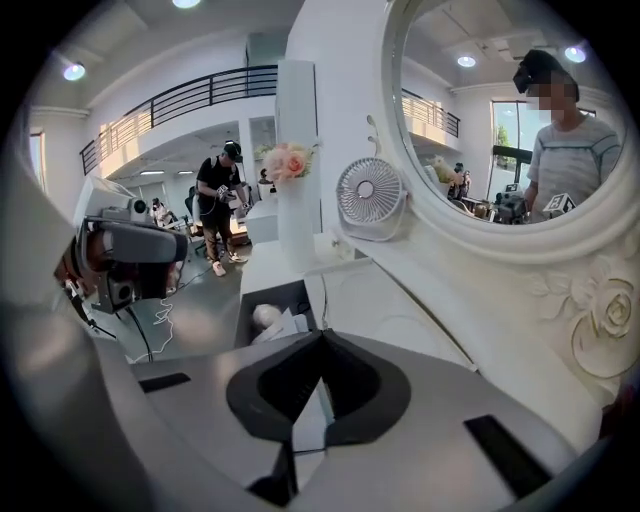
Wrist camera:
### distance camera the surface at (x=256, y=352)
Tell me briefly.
Measured from the camera, the surface at (x=256, y=352) is 0.067 meters away.

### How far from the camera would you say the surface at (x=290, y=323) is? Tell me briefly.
The camera sees the surface at (x=290, y=323) at a depth of 0.178 meters.

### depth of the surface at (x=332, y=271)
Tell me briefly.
Looking through the camera, the surface at (x=332, y=271) is about 0.277 meters away.

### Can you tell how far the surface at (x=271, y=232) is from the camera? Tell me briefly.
Measured from the camera, the surface at (x=271, y=232) is 1.161 meters away.

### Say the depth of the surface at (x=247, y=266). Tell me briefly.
The camera sees the surface at (x=247, y=266) at a depth of 0.453 meters.

